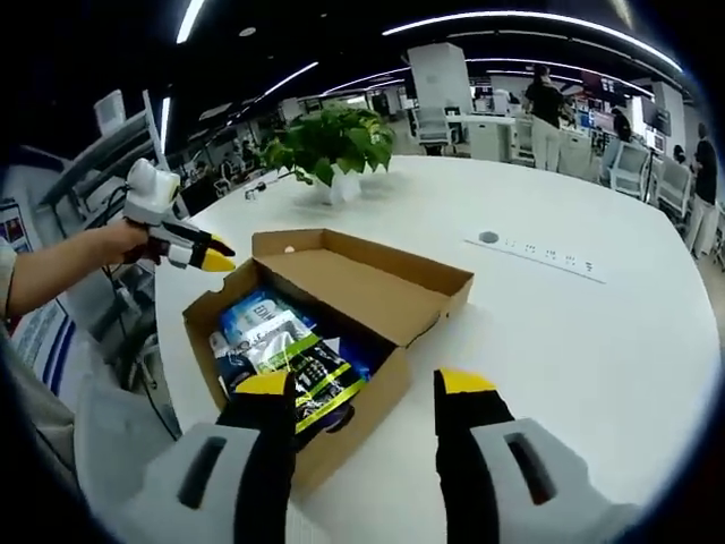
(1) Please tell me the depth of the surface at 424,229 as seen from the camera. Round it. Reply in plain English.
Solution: The image puts the surface at 424,229 at a depth of 0.5 m.
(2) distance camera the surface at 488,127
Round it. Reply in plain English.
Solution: In camera coordinates, the surface at 488,127 has a depth of 2.2 m.
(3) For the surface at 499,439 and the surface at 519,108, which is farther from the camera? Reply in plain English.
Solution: Between the surface at 519,108 and the surface at 499,439, the one that lies farther from the camera is the surface at 519,108.
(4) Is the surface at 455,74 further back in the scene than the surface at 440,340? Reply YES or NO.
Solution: YES
